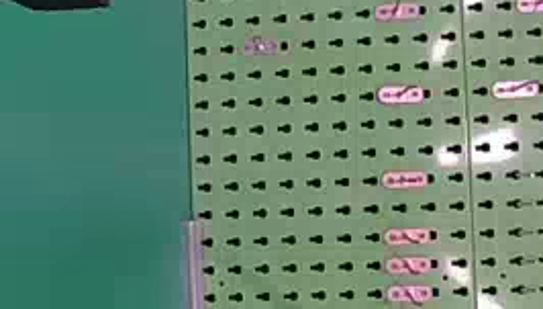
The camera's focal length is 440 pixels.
Given the spot at column 11, row 287 and the spot at column 125, row 43, the farther one from the lens is the spot at column 125, row 43.
Given the spot at column 133, row 101 and the spot at column 378, row 193, the farther one from the lens is the spot at column 378, row 193.
Given the spot at column 68, row 27 and the spot at column 186, row 54, the farther one from the lens is the spot at column 186, row 54.
The distance from the camera to the spot at column 482, row 5 is 74 centimetres.
